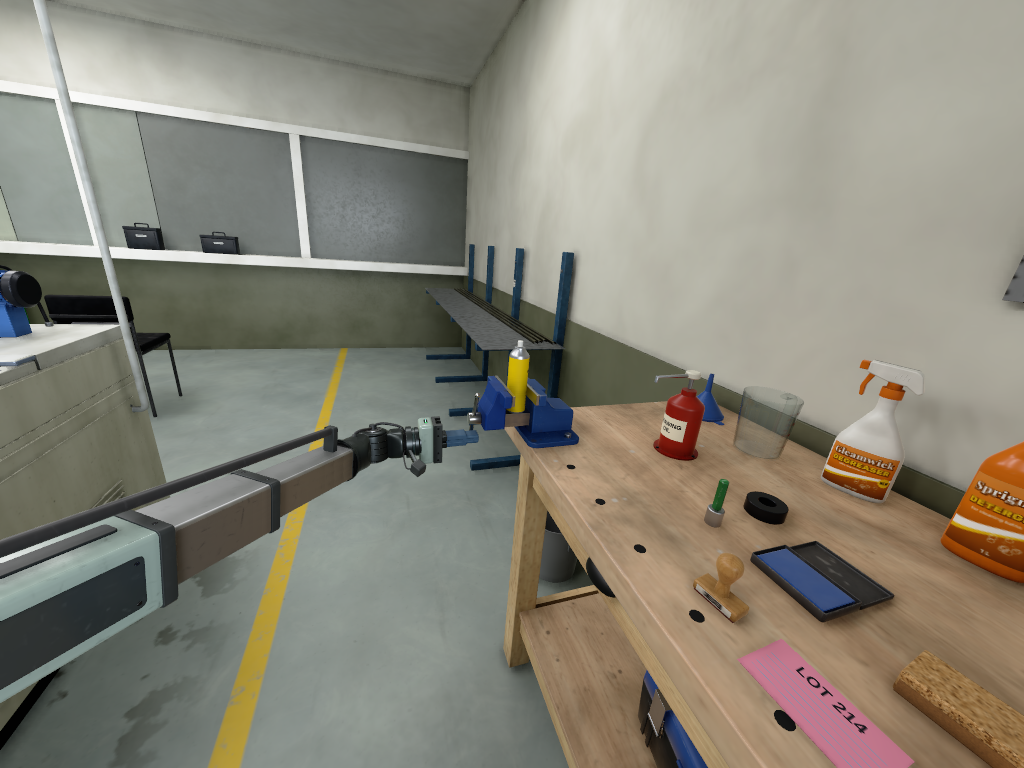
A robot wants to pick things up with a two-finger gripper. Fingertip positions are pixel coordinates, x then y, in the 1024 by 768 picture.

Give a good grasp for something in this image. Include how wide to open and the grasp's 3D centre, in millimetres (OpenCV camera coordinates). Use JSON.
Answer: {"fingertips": [[706, 562], [748, 592]], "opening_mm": 55, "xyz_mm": [276, 247, 498]}

